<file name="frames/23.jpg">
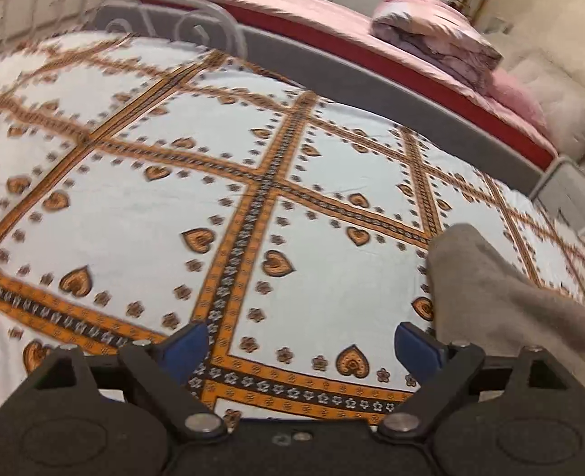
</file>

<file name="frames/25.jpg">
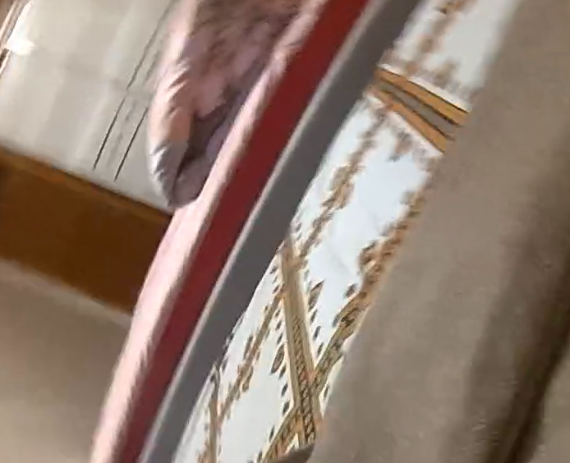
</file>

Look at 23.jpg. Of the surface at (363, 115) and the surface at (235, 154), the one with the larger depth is the surface at (363, 115).
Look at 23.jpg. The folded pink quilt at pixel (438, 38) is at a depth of 40.7 inches.
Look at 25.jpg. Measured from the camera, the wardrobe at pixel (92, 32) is 144.0 inches away.
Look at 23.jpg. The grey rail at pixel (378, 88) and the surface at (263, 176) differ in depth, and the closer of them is the surface at (263, 176).
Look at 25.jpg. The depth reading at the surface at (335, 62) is 43.0 inches.
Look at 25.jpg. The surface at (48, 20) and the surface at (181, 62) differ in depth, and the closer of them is the surface at (181, 62).
